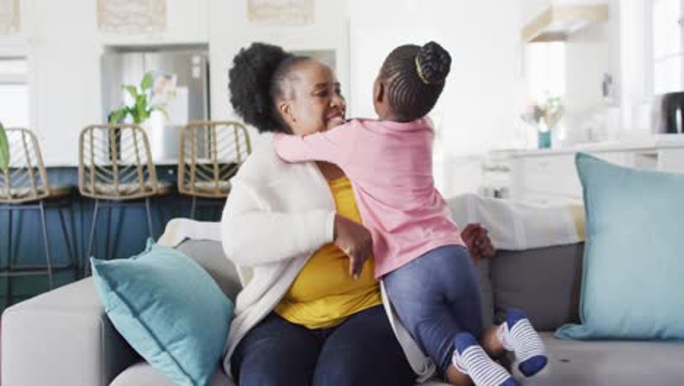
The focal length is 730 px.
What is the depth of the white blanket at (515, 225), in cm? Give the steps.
Opposite edges: (453, 217), (584, 230)
True size ≈ 32.9 cm
Size in the image = √((584 - 453)² + (230 - 217)²) = 132 px
Distance from the camera = focal length × true size / size in the image = 730 × 32.9 / 132 = 181.9 cm
